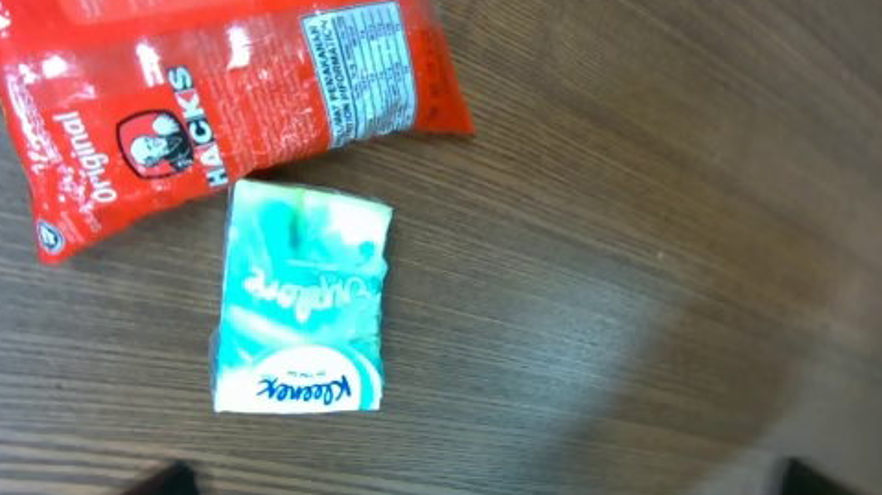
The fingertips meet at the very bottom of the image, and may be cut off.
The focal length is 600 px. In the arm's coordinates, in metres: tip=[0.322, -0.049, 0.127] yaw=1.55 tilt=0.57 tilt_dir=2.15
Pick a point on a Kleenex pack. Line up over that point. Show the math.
Kleenex pack: at (304, 297)
Where the gripper would land: (323, 339)
Gap right in the image ≈ -0.005 m
Gap up in the image ≈ 0.014 m
Image right, in the arm's axes = (cos(yaw), sin(yaw)) = (cos(1.55), sin(1.55)) = (0.021, 1.000)
Image up, in the arm's axes = (-sin(yaw), cos(yaw)) = (-1.000, 0.021)
Move = gap right × image right + gap up × image up = -0.005 × (0.021, 1.000) + 0.014 × (-1.000, 0.021) = (-0.014, -0.005) m
Goal = tip + move = (0.322, -0.049) + (-0.014, -0.005) = (0.308, -0.054) m
Distance to move = √((-0.014)² + (-0.005)²) = 0.015 m
Lined up before the move (within 0.02 m)? 0.015 < 0.02, so yes
